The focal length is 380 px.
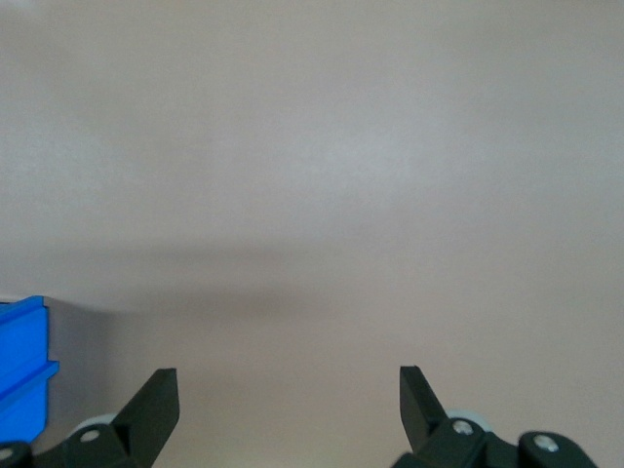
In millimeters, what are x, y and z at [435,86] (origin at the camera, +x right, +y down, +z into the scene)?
(202, -250, 628)

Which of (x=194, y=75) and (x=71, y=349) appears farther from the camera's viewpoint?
(x=71, y=349)

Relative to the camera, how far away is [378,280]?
0.662 m

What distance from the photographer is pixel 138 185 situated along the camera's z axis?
2.078 ft

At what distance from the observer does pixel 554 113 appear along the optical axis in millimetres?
638

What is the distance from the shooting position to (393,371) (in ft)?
2.234

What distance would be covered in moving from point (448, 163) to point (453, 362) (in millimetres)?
357

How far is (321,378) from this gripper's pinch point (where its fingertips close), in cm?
55.2

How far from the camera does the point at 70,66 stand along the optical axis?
61.0 centimetres

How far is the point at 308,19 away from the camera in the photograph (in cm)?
61.2

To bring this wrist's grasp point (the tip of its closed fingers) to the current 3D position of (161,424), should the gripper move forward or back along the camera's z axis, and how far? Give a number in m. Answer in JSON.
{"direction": "back", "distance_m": 0.030}

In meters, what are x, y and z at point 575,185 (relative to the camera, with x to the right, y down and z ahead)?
(0.456, -0.087, 0.653)

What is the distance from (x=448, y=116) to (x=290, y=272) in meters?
0.379

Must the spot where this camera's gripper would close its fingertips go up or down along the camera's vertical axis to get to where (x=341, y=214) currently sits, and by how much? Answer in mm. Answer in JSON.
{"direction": "up", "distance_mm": 95}

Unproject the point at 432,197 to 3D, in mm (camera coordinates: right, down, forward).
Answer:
(203, -66, 649)

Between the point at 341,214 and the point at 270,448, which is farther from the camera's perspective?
the point at 270,448

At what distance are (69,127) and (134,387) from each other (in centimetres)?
46.2

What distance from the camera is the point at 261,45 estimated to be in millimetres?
614

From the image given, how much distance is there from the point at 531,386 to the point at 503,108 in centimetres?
50.4

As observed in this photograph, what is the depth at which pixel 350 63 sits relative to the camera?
2.038ft

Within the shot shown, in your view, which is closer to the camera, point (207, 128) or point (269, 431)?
point (207, 128)

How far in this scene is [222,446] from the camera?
687 millimetres

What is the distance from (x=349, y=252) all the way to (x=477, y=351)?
298 mm

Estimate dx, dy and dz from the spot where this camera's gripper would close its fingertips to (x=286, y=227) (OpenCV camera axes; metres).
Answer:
(-0.038, -0.073, 0.484)

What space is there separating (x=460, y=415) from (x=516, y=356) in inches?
5.86
